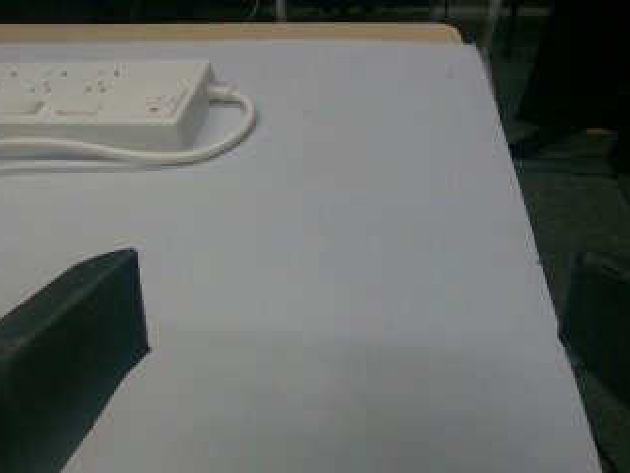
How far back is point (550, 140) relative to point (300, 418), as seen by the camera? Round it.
~98 centimetres
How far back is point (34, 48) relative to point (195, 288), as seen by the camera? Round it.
~21 centimetres
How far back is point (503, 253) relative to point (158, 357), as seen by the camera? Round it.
~3 centimetres
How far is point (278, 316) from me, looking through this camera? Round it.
~21 centimetres
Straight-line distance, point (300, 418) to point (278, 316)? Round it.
~5 centimetres
